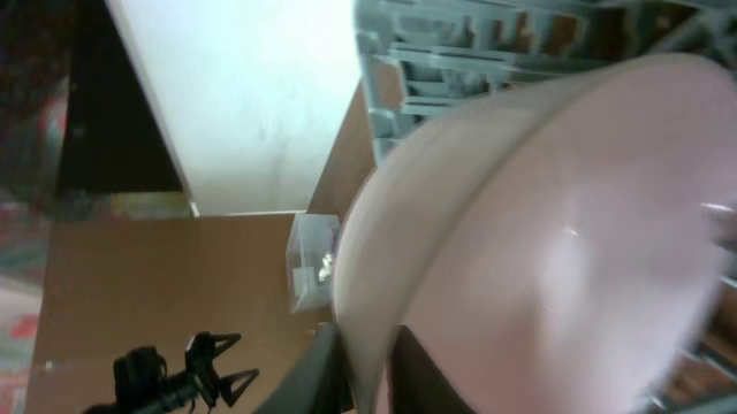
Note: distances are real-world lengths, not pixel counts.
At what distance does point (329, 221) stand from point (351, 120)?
24.9 cm

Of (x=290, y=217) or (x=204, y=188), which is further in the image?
(x=290, y=217)

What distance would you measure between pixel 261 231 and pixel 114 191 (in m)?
0.450

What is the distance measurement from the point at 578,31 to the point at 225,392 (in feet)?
2.559

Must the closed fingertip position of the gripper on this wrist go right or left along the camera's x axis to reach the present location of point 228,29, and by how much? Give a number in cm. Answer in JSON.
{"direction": "left", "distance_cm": 20.4}

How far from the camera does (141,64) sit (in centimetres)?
60.2

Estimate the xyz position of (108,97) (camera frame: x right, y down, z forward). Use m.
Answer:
(-0.518, -0.220, 0.748)

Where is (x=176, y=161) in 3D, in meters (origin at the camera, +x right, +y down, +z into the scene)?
(-0.456, -0.107, 0.900)

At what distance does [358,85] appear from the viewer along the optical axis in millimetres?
707

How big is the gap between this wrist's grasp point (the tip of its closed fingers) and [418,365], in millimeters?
27

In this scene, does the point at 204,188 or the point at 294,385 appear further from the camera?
the point at 204,188

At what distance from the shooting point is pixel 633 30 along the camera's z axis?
19.8 cm

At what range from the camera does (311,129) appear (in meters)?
0.834

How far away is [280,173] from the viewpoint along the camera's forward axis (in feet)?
3.340

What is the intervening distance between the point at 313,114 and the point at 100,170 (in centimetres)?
64.7

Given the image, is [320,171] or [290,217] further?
[290,217]

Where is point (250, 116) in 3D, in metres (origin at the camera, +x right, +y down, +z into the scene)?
(-0.236, -0.183, 0.767)

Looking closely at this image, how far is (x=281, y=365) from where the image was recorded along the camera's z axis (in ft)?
3.750

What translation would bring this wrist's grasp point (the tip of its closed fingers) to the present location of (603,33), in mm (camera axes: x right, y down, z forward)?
(138, -134, 119)

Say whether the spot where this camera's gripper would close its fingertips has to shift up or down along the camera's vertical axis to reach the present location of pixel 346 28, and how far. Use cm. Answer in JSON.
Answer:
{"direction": "up", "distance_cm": 31.2}

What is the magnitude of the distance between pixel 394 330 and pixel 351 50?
61.8 centimetres

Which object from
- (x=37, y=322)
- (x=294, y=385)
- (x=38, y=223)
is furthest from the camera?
(x=38, y=223)

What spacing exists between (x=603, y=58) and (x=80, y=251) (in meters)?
1.323

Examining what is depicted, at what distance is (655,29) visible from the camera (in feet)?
0.616

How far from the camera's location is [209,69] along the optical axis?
0.629 metres

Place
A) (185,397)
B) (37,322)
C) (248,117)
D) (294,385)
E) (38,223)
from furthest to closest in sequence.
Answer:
(38,223) → (37,322) → (248,117) → (185,397) → (294,385)

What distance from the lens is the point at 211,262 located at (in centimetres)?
118.6
